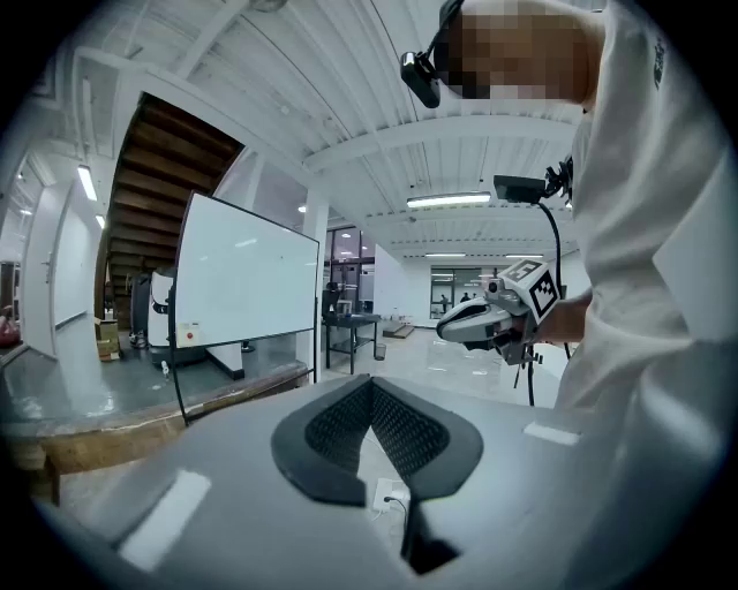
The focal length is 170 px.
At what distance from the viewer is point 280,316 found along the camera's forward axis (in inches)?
51.94

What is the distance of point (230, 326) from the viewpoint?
3.057 feet

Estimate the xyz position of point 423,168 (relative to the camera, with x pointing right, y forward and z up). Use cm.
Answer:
(76.2, 197.8, 166.9)

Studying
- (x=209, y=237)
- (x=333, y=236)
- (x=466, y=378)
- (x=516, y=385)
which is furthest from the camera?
(x=333, y=236)

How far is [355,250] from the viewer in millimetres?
5058

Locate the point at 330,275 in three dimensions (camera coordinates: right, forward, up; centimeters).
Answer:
(-111.9, 528.8, 53.8)

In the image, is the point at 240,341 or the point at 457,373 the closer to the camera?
the point at 240,341

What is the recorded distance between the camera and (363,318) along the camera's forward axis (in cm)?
285.5

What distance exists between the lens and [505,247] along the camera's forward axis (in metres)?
4.04

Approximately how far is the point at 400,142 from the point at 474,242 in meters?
3.94

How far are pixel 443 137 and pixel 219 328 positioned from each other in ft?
7.76

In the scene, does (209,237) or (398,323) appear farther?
(398,323)

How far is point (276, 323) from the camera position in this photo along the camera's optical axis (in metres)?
1.27

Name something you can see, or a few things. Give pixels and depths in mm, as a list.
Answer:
- whiteboard (245, 277): 1034 mm

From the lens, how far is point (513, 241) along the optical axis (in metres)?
3.79

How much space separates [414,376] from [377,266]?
3.54 m

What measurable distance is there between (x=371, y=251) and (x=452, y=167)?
3362mm

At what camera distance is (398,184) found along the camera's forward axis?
2.09 meters
